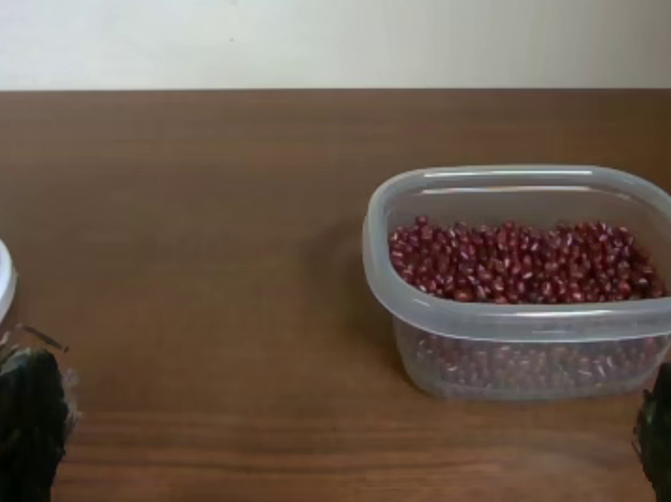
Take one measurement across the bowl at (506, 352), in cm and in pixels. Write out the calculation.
True size ~ 12.2 cm
Edge pixels: (545, 166), (545, 397)
Size in pixels = 397 - 166 = 231 px
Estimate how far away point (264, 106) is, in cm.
58.6
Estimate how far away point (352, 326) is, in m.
0.339
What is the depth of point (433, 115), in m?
0.574
